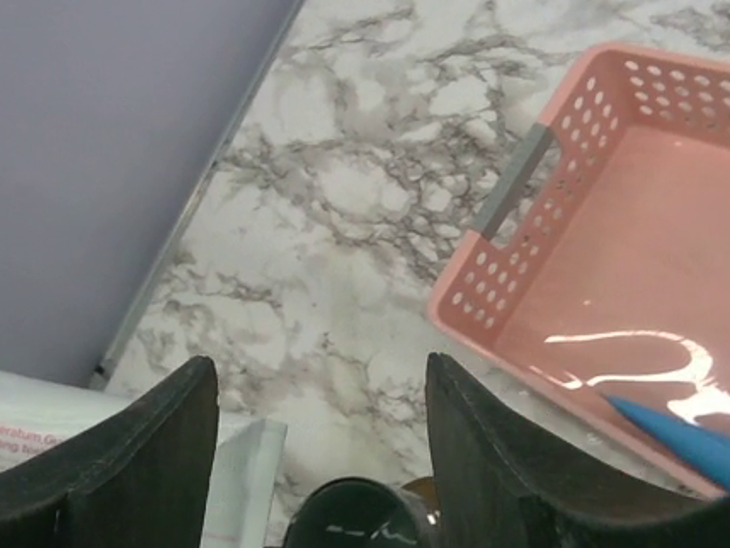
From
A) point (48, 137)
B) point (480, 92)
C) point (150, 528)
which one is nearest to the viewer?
point (150, 528)

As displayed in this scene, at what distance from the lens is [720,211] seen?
0.425m

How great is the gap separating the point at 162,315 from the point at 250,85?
279 mm

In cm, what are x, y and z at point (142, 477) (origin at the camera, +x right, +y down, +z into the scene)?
(-3.1, 2.9, 9.2)

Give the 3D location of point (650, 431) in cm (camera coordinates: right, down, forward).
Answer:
(15.4, 8.5, 36.0)

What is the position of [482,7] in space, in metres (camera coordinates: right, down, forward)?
(0.106, -0.240, 0.605)

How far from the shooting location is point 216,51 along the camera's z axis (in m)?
0.767

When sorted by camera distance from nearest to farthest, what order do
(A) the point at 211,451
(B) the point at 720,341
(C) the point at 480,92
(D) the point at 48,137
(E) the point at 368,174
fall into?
(A) the point at 211,451 < (B) the point at 720,341 < (C) the point at 480,92 < (E) the point at 368,174 < (D) the point at 48,137

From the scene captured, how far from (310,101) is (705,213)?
40.2 centimetres

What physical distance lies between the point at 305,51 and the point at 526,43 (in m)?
0.262

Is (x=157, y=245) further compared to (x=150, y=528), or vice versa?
(x=157, y=245)

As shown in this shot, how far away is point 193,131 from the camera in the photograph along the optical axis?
2.538ft

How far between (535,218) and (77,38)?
1.605 ft

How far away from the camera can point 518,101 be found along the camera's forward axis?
0.545m

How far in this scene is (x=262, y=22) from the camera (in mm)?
798

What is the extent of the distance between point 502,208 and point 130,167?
470mm

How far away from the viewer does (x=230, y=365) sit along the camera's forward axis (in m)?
0.615

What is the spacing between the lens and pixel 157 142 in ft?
2.447

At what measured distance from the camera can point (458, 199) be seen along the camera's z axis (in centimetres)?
54.3

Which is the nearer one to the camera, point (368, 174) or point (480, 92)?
point (480, 92)

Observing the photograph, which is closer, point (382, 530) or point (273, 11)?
point (382, 530)

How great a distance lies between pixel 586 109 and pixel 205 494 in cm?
38.4

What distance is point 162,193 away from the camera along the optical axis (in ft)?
2.518
